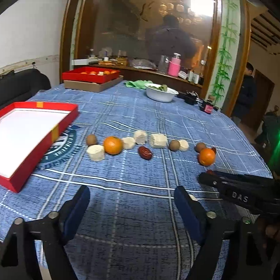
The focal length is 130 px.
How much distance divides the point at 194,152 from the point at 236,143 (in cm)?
22.5

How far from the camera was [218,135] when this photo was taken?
0.38 meters

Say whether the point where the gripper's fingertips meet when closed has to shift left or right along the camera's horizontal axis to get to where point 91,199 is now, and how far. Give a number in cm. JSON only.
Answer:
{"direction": "left", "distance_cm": 4.7}

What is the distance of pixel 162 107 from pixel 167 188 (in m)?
0.35

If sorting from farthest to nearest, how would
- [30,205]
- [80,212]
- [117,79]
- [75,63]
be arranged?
[75,63]
[117,79]
[30,205]
[80,212]

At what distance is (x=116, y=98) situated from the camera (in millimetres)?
475

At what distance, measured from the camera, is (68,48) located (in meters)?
1.09

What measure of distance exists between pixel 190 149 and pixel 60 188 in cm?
25.8

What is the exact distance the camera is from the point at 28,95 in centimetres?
88.3

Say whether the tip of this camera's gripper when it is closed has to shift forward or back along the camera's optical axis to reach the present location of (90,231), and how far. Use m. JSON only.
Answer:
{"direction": "back", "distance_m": 0.023}

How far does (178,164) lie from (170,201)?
8.2cm

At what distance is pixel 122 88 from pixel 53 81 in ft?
4.35

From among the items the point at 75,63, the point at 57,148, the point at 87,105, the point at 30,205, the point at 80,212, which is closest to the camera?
the point at 80,212

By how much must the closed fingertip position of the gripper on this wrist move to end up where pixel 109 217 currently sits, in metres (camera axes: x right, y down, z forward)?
(-0.022, 0.037, -0.003)

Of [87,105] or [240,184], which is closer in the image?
[240,184]

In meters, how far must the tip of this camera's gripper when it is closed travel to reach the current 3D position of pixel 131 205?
0.04

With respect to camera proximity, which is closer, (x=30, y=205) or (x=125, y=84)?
(x=30, y=205)

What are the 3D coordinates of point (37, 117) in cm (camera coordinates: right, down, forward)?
(-27.2, -7.1, 27.5)

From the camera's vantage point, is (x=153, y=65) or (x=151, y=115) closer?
(x=151, y=115)

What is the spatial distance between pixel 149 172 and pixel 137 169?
2.1cm

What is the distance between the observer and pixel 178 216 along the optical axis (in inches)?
5.54

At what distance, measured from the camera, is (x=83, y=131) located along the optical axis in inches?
9.70

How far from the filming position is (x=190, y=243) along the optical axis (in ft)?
0.35

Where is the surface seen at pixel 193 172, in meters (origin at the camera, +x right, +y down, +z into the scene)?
(0.096, 0.055, 0.217)

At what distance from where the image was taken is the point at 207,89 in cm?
85.9

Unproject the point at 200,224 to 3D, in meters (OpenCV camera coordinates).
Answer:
(0.037, 0.048, 0.060)

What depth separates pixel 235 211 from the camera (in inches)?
5.84
